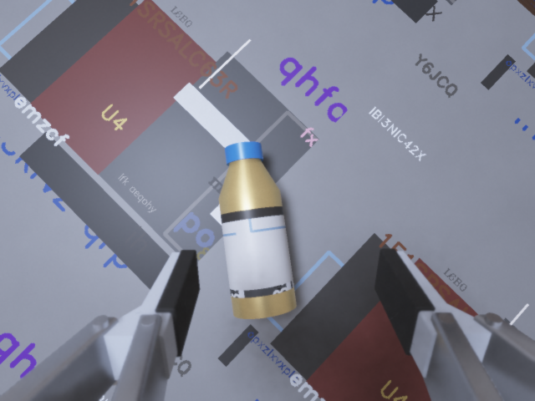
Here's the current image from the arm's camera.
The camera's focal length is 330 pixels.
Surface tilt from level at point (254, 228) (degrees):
1
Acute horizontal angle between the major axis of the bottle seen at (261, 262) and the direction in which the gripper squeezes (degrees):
82
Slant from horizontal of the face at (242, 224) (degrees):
19
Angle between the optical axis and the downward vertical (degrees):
5
